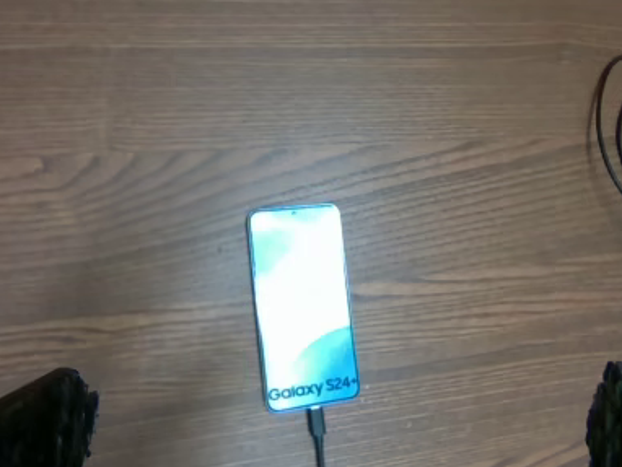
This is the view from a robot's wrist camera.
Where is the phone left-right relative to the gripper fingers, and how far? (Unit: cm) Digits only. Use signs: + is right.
-3.7
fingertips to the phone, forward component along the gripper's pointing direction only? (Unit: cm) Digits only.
28.3
